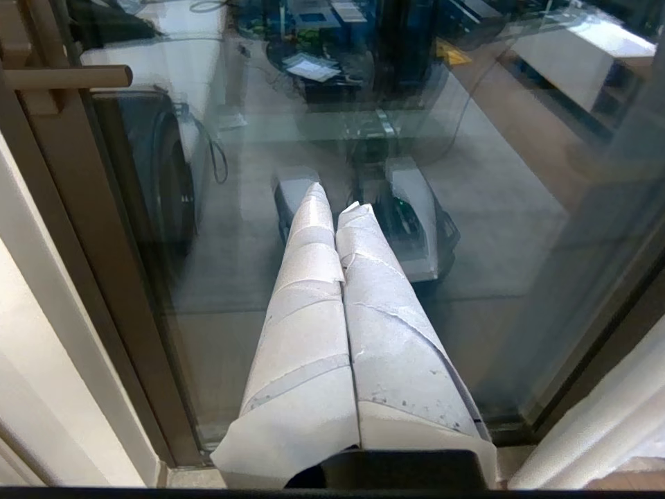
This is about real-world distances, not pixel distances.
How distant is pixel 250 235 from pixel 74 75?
1.121 feet

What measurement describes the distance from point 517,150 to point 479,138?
0.215 feet

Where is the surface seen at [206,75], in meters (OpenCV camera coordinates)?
(-0.153, -0.209, 0.531)

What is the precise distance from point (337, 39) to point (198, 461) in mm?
1112

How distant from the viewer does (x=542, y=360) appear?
43.05 inches

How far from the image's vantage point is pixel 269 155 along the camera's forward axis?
2.028 ft

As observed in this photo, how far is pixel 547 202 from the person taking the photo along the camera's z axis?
0.742 meters

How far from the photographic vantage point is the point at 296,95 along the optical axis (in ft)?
1.856

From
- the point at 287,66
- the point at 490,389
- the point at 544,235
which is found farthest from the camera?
the point at 490,389

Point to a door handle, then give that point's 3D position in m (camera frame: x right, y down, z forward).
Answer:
[65,77], at (-0.272, -0.176, 0.436)

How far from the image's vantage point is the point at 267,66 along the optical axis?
53.5 cm

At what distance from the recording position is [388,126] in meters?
0.613

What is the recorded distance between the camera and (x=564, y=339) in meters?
1.038

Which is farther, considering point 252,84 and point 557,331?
point 557,331

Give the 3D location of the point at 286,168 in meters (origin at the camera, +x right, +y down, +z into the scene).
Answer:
(-0.067, -0.114, 0.637)

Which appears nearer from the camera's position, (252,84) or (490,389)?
(252,84)

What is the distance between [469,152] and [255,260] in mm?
371

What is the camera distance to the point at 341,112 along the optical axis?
0.590 m
